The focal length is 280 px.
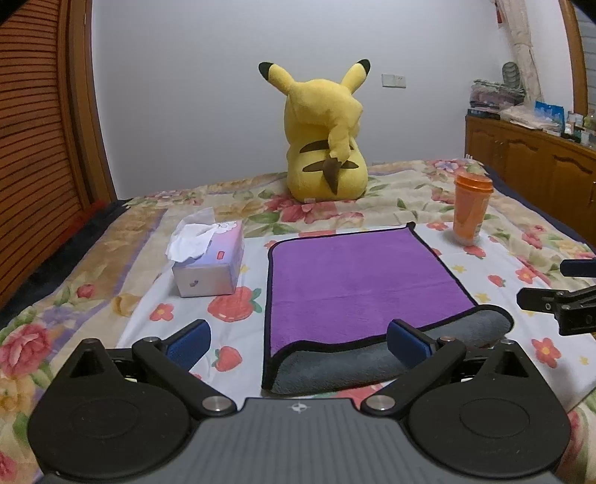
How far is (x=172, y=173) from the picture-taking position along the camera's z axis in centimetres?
160.4

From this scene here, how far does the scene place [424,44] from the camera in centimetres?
129.0

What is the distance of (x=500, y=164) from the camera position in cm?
133.7

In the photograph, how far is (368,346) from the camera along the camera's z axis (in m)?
0.28

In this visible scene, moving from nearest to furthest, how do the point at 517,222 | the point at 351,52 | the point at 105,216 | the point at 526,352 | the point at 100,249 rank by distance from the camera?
the point at 526,352, the point at 100,249, the point at 517,222, the point at 105,216, the point at 351,52

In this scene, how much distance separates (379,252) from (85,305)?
21.24 inches

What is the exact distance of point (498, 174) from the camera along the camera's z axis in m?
1.38

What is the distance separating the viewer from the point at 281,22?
1.20 meters

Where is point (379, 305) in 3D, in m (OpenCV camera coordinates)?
(0.103, 0.063, 0.355)

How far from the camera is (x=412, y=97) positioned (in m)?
1.49

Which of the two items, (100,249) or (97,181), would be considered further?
(97,181)

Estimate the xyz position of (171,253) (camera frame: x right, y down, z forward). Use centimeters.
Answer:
(-18.8, -0.6, 37.4)

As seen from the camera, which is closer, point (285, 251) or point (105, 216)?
point (285, 251)

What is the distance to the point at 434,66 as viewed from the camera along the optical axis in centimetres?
136.9

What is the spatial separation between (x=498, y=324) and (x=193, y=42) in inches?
73.70

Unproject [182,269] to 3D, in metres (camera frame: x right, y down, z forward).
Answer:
(-0.170, 0.017, 0.376)

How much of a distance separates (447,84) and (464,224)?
1644 millimetres

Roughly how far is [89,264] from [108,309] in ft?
0.61

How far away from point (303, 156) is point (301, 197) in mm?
116

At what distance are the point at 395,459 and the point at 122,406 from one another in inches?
2.45

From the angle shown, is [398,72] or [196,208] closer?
[196,208]

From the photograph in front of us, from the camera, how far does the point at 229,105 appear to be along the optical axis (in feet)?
4.73

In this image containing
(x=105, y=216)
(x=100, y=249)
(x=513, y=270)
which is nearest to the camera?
(x=513, y=270)
